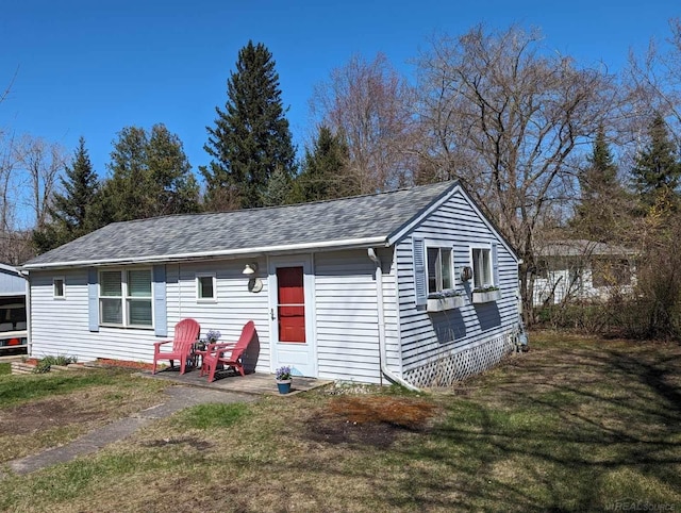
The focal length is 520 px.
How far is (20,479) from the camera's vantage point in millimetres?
4734

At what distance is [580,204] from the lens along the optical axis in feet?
55.8

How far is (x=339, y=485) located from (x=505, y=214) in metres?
13.9

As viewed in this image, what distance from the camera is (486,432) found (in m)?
5.71

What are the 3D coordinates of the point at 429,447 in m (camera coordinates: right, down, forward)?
(0.90, 1.94, 5.23)

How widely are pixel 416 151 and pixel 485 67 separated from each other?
3560mm

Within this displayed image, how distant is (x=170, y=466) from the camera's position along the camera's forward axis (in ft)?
16.1

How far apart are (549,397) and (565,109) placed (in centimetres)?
1159

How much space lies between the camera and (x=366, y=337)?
7.89 meters

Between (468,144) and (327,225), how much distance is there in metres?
10.5

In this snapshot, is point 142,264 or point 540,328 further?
point 540,328

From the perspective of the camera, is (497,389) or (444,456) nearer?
(444,456)

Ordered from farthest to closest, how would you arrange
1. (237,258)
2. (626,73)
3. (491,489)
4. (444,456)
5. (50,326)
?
(626,73) > (50,326) > (237,258) > (444,456) > (491,489)

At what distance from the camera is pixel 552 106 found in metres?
16.3

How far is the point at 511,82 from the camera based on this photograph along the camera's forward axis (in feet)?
54.6

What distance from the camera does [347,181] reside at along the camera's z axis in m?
25.5

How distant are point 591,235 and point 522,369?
8243 millimetres

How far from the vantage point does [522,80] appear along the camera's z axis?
16.5 m

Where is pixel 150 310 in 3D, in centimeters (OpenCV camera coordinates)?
(-391, 111, 1062)

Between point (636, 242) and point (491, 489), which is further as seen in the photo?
point (636, 242)

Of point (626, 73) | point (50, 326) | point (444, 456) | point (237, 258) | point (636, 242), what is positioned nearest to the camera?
point (444, 456)

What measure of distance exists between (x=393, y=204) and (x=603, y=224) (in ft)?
33.1

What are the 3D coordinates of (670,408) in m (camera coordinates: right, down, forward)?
(4.22, 1.94, 6.59)
